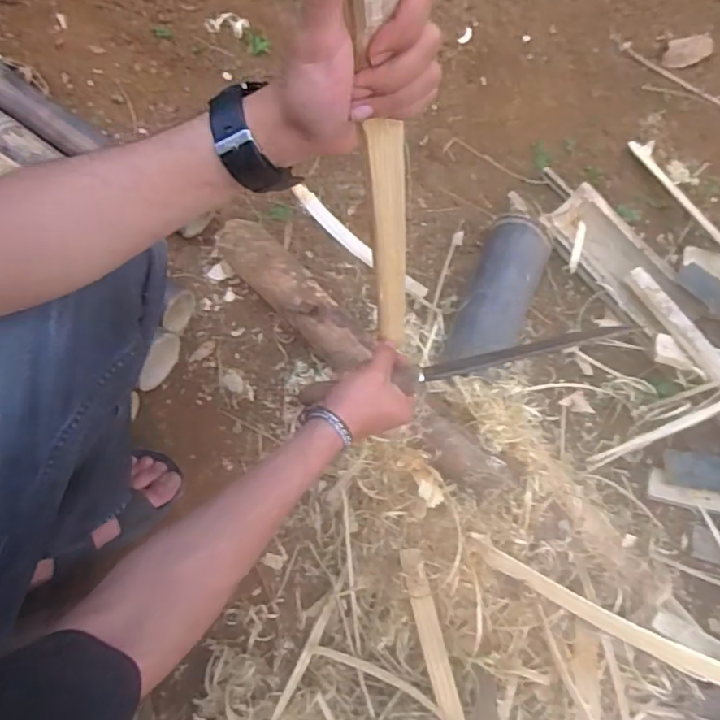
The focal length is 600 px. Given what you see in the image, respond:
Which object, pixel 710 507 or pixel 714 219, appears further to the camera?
pixel 714 219

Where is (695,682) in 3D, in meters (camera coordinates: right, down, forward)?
(0.354, 0.340, 0.628)

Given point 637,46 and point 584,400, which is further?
point 637,46

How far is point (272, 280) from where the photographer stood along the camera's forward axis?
795 mm

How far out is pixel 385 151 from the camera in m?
0.38

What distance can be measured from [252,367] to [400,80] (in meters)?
0.54

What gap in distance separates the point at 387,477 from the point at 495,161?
52.8 centimetres

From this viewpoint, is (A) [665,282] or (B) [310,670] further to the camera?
(A) [665,282]

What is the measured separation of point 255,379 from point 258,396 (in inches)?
0.90

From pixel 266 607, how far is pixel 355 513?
0.15 m

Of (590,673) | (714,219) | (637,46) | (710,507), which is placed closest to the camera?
(590,673)

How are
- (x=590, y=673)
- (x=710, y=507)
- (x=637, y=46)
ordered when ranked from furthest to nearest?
(x=637, y=46) → (x=710, y=507) → (x=590, y=673)

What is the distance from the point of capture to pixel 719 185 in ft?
3.05

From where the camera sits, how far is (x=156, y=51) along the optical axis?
97.8 cm

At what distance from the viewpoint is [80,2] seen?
1.00 meters

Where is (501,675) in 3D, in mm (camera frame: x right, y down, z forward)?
(151, 337, 636)

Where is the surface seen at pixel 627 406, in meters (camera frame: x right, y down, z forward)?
(0.356, 0.062, 0.792)

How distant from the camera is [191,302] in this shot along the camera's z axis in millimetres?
825

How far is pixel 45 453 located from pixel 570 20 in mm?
1054

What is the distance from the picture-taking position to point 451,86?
0.99 meters

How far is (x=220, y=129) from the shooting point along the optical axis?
1.118 ft

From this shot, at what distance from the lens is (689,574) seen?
2.376ft

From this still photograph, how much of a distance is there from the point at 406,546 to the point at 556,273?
17.47 inches
